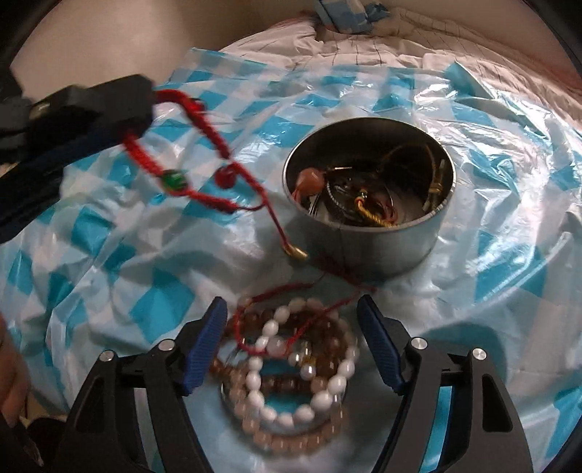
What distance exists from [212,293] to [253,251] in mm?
41

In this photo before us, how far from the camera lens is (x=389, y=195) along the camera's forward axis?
0.138m

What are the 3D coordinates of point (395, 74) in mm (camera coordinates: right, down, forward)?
(192, -314, 293)

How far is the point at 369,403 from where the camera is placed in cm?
8.1

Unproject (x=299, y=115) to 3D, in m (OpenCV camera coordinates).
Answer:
(0.010, -0.160, 0.246)

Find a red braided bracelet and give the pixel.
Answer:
[189, 146]

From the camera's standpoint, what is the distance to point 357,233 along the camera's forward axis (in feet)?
0.305

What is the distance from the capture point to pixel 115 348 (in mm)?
131

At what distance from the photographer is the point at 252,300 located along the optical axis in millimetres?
135

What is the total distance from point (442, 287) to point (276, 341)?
96 mm

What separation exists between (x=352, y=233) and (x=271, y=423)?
0.312ft

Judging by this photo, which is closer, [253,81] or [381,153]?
[381,153]

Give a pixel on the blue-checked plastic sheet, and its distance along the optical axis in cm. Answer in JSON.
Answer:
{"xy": [120, 262], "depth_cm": 19.1}

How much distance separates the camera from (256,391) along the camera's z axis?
0.092 metres

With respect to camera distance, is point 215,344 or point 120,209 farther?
point 120,209

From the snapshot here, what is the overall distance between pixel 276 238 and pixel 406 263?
0.283 feet

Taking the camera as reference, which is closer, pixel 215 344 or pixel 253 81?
pixel 215 344

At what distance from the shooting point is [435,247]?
11.9cm

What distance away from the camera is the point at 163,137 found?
27.6cm

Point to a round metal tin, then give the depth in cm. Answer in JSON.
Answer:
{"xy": [375, 233], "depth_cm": 8.9}
